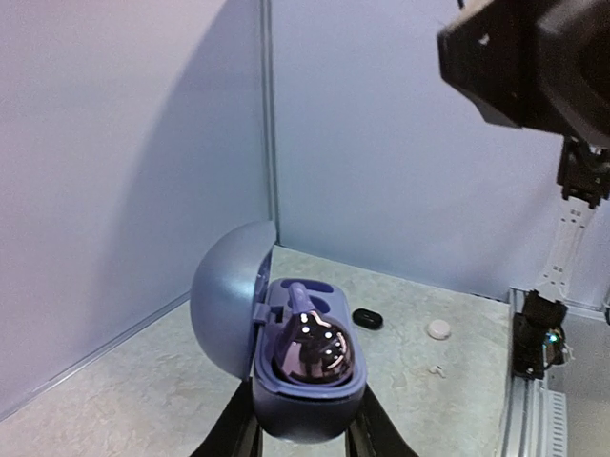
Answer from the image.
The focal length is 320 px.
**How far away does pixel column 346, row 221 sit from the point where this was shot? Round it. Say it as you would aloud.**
thirty-six inches

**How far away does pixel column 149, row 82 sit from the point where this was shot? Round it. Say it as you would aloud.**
twenty-three inches

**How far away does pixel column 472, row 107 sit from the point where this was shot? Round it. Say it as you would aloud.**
twenty-five inches

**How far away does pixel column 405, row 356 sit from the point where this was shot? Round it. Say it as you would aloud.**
twenty-two inches

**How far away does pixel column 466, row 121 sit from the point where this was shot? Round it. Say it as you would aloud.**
twenty-six inches

